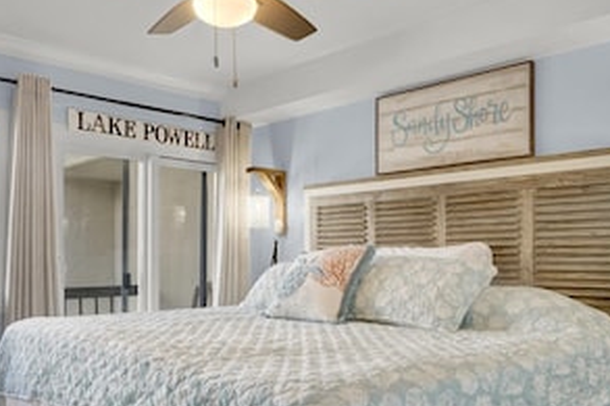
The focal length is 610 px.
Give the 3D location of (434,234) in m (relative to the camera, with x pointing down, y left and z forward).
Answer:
(0.20, -0.77, 3.74)

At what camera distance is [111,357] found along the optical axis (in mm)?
2020

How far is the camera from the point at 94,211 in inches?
175

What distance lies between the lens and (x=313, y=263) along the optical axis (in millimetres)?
3214

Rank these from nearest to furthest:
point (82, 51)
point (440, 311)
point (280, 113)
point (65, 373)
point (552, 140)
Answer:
point (65, 373) → point (440, 311) → point (552, 140) → point (82, 51) → point (280, 113)

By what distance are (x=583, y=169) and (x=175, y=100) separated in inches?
114

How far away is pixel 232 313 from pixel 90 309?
5.49 feet

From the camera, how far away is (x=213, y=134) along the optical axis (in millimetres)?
4905

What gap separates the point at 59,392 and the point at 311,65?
9.24 feet

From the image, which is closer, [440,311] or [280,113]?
[440,311]

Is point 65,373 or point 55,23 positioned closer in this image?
point 65,373

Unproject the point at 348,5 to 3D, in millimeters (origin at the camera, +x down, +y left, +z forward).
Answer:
(-1044, -223, 3374)

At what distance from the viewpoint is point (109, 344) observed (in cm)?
212

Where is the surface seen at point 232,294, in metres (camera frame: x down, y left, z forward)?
(0.72, 0.58, 4.70)

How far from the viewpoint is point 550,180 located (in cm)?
329

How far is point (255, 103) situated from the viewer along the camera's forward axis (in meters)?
4.69

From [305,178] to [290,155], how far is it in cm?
26

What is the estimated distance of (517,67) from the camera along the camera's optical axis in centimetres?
349

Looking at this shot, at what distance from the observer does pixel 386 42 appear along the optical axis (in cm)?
382

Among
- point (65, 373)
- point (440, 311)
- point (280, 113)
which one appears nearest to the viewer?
point (65, 373)

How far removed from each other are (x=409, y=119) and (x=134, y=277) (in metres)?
2.30

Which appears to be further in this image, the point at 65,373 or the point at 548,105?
the point at 548,105

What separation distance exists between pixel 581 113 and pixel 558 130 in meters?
0.13
